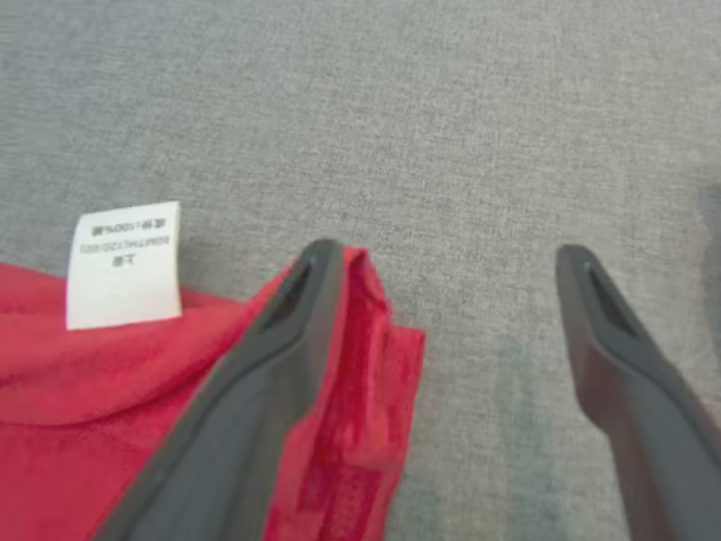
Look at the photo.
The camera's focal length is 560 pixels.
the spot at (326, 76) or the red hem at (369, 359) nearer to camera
the red hem at (369, 359)
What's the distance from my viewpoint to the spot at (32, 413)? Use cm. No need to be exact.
15 centimetres
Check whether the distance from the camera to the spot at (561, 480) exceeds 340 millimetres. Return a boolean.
false
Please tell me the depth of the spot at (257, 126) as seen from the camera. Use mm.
195 millimetres
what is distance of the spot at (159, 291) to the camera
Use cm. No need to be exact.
14 centimetres
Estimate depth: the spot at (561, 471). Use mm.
137 millimetres
